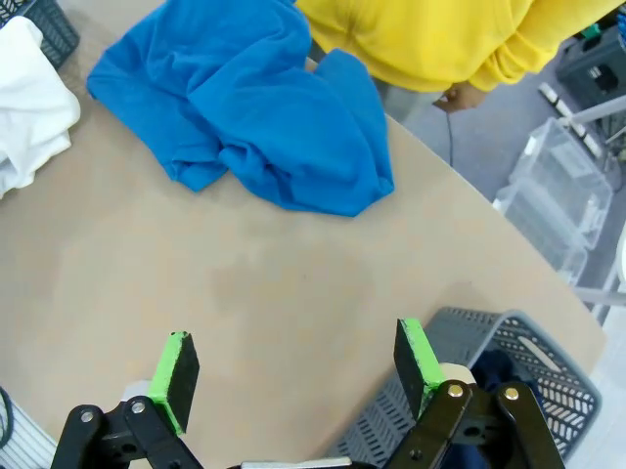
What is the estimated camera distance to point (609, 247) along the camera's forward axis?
4.739 ft

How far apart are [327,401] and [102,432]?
32.8cm

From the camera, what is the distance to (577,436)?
28.2 cm

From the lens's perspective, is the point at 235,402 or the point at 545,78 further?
the point at 545,78

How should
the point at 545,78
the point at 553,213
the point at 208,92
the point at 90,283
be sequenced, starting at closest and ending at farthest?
the point at 208,92
the point at 90,283
the point at 553,213
the point at 545,78

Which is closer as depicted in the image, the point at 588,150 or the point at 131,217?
the point at 131,217

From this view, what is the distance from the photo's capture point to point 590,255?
4.677 ft

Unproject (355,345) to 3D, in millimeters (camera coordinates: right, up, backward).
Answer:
(47, -111, -380)

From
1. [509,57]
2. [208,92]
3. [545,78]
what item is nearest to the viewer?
[208,92]

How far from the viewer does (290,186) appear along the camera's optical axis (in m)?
0.36

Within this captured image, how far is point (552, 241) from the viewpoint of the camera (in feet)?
4.42

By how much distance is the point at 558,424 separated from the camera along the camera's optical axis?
1.044 feet

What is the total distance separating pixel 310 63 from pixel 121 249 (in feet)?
0.99

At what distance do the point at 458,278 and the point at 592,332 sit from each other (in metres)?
0.28

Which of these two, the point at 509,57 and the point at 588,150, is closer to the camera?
the point at 509,57

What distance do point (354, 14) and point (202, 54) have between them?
0.697 ft

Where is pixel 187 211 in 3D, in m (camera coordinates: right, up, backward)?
(-0.134, 0.035, -0.366)

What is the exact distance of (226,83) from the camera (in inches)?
12.77

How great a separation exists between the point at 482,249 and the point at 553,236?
1.28 metres

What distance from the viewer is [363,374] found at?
380 millimetres

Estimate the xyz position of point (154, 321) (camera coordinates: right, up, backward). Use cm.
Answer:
(-17.3, -8.5, -35.9)

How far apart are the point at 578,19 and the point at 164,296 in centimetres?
60.3

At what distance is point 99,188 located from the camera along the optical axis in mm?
355
